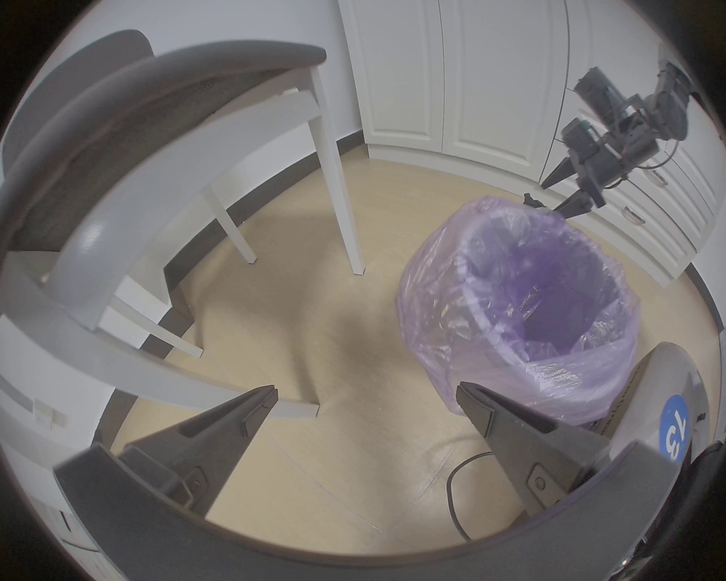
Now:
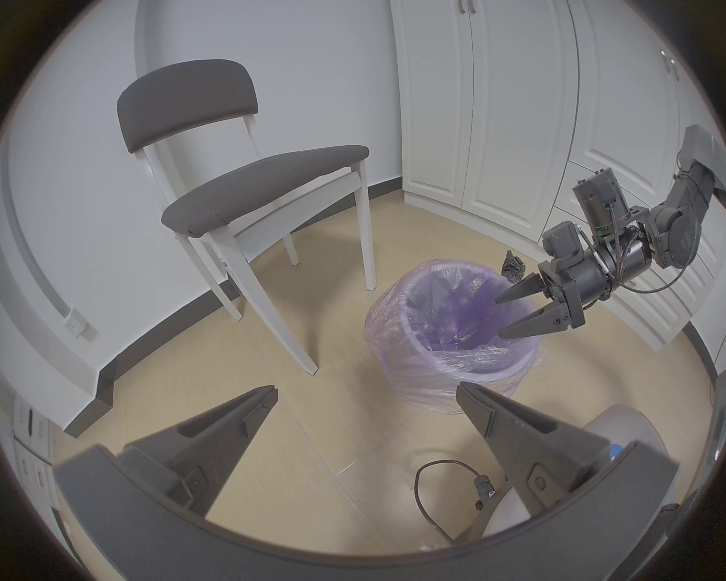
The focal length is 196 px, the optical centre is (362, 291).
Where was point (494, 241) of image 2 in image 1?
[491, 187]
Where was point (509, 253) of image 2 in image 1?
[527, 196]
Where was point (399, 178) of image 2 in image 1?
[359, 132]
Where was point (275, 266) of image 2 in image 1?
[227, 270]
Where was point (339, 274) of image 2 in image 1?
[312, 262]
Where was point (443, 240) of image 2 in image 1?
[430, 193]
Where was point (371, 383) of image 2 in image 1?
[398, 409]
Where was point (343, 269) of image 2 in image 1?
[315, 253]
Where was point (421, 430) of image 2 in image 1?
[476, 450]
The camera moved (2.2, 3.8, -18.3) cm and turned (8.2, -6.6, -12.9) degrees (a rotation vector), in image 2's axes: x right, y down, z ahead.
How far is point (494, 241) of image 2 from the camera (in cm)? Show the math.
In image 1: (491, 187)
Lens distortion: too large to triangulate
Estimated depth ≈ 80.9 cm
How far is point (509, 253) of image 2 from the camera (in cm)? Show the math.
In image 1: (527, 196)
Lens distortion: too large to triangulate
Estimated depth ≈ 50.1 cm
